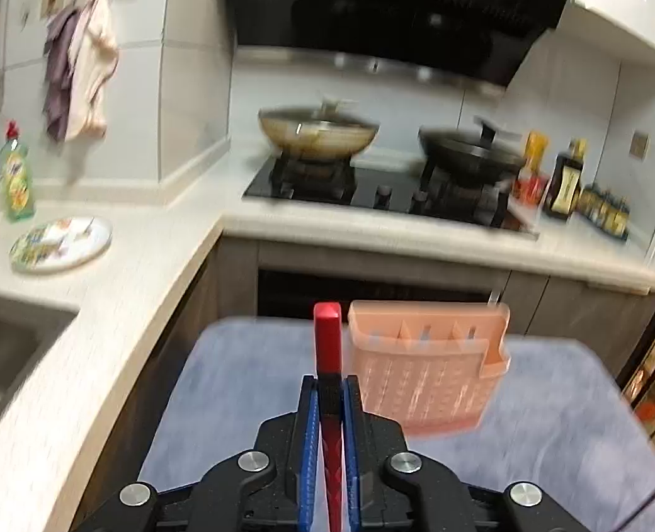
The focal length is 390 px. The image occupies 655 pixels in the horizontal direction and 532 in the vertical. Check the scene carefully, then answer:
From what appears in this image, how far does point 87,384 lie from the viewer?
13.52 inches

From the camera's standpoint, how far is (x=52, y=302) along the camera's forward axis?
452 millimetres

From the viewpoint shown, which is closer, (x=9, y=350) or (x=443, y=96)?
(x=9, y=350)

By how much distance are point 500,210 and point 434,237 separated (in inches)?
13.58

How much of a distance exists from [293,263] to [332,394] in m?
0.743

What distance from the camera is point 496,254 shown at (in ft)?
2.690

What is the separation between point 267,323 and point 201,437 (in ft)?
0.765

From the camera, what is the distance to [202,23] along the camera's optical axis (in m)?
0.798

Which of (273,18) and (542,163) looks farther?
(542,163)

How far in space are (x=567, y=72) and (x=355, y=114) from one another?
0.838m

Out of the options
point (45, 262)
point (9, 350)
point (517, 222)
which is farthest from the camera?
point (517, 222)

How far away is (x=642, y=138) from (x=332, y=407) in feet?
4.983

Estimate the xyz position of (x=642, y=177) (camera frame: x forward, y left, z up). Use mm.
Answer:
(1010, -1107, 329)

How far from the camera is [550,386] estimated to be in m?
0.506

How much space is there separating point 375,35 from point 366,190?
49.3 centimetres

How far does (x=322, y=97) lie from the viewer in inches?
47.81

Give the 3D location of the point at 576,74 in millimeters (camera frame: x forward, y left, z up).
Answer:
(1112, -935, 738)

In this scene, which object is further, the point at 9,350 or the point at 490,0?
the point at 490,0

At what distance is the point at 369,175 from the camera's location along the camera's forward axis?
1.182m

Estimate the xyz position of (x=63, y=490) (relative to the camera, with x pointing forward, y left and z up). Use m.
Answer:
(0.236, 0.231, -0.191)

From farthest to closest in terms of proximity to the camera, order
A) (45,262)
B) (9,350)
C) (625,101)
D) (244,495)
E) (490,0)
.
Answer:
(625,101) → (490,0) → (45,262) → (9,350) → (244,495)

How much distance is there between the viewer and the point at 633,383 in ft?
3.451

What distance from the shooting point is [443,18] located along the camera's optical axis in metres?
0.931
